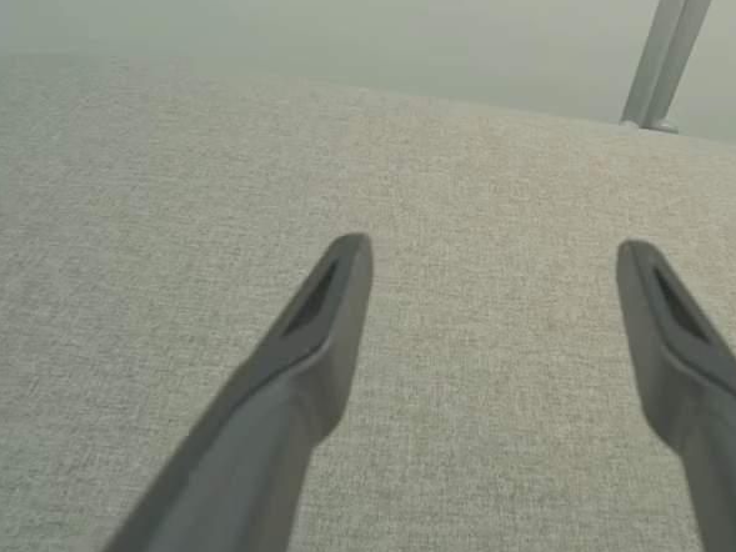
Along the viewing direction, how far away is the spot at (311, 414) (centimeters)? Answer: 8.3
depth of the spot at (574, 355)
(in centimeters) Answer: 25.0
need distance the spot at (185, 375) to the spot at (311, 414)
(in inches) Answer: 6.6
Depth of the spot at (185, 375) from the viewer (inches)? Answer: 9.4
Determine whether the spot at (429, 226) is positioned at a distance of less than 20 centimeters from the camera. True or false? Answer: false
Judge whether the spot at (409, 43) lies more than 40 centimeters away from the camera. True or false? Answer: true
